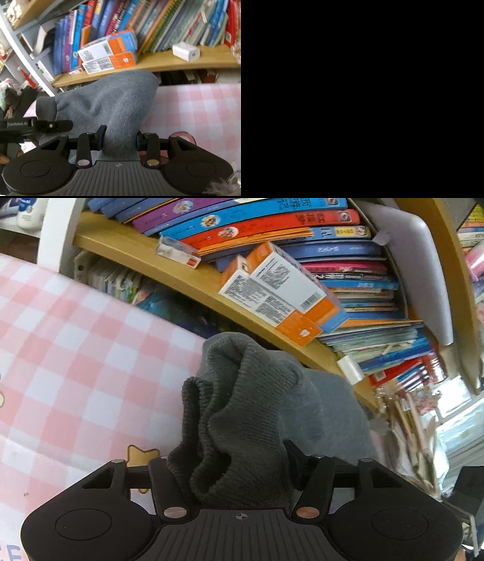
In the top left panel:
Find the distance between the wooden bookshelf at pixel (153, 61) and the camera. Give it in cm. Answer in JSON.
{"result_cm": 26.0}
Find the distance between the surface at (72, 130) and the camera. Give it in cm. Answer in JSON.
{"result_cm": 16.0}
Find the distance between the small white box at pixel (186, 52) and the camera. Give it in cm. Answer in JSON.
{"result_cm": 20.2}
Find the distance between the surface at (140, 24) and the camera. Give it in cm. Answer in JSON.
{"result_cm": 24.1}
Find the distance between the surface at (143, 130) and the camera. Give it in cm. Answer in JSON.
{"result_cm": 19.7}
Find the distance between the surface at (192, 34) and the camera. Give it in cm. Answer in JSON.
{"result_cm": 21.7}
